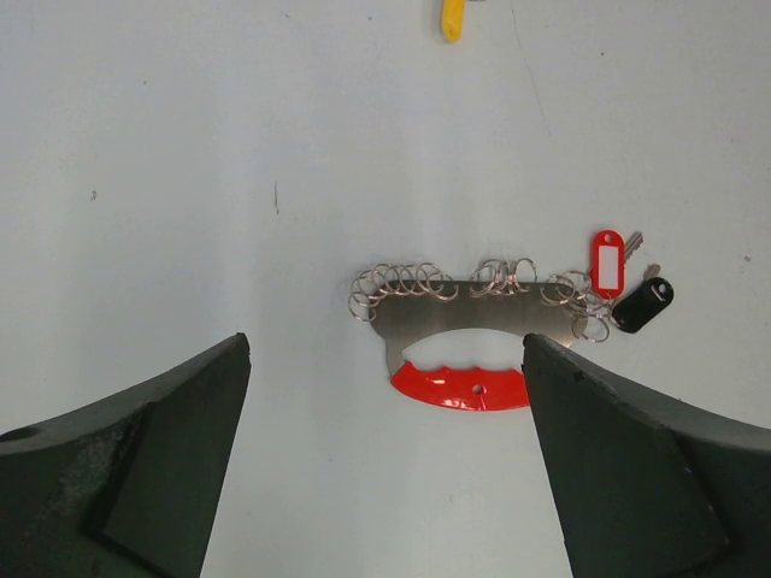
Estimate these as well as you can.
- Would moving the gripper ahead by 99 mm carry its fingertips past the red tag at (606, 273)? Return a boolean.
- false
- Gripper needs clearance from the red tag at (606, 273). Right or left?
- left
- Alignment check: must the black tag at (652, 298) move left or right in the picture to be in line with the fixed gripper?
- left
